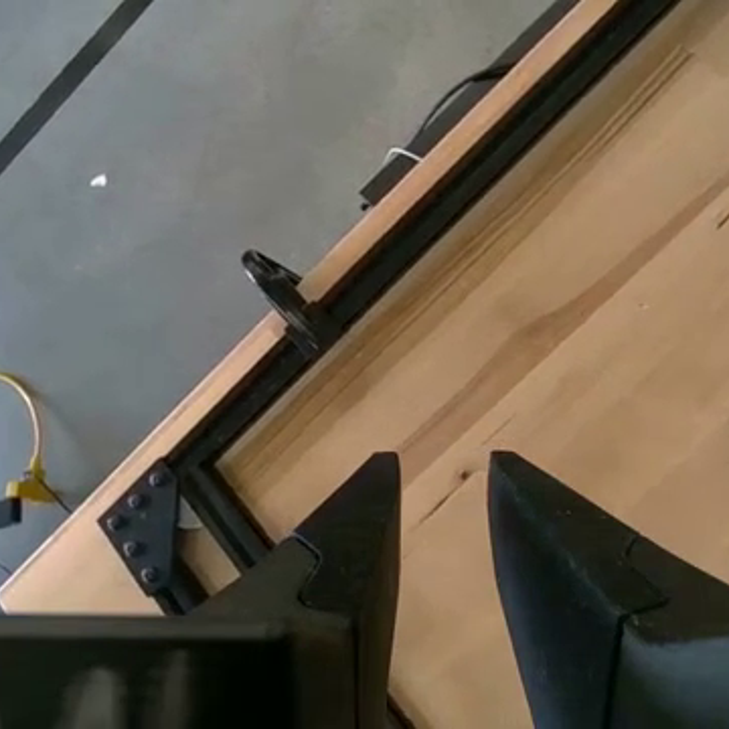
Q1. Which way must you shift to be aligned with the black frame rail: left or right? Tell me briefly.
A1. Left, no doubt.

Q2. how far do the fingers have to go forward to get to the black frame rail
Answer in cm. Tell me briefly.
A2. Approximately 25.2 centimeters.

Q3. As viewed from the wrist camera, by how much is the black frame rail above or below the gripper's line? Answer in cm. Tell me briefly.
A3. A correction of 17.2 centimeters down.

